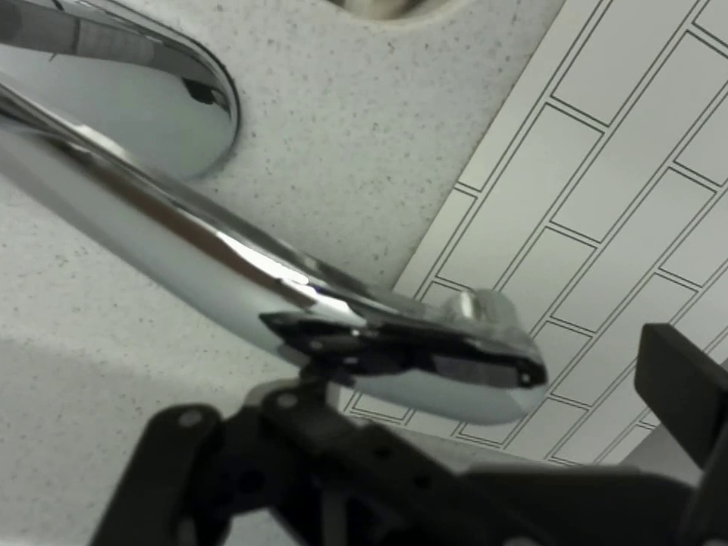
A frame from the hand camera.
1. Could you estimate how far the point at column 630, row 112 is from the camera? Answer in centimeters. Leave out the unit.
24.3
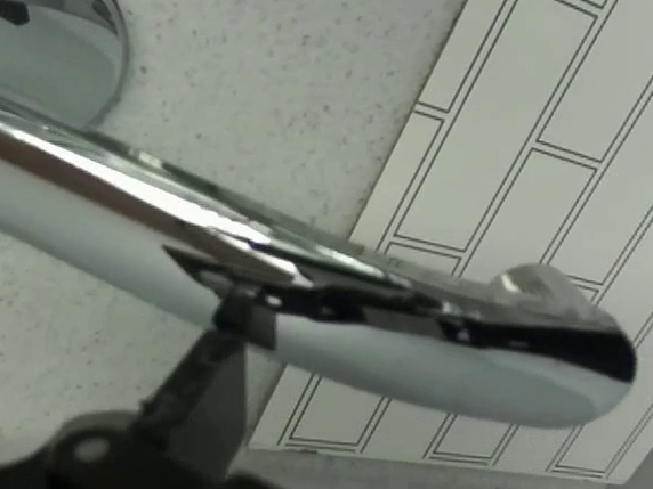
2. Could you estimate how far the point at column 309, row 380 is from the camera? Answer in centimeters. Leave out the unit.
33.5
